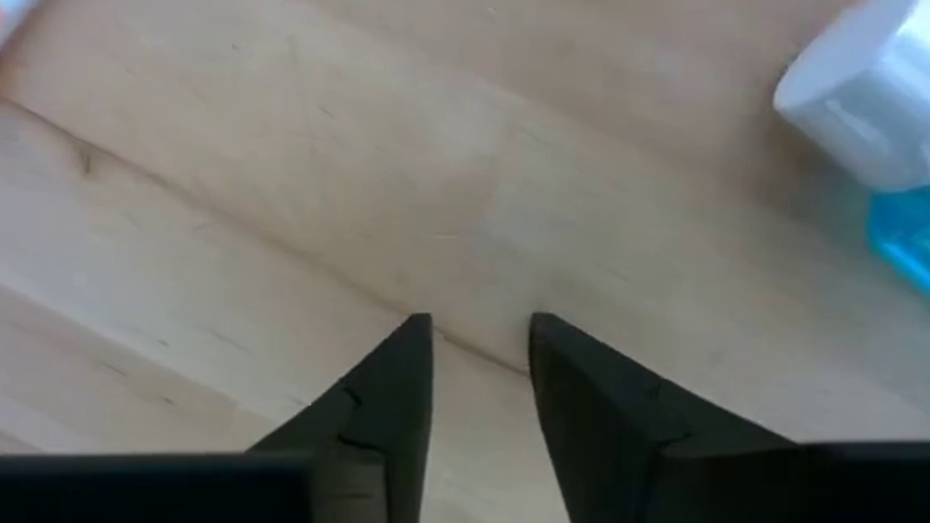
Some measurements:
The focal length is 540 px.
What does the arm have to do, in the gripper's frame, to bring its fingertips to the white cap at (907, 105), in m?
Right: 0.051 metres, up: 0.049 metres, back: 0.024 metres
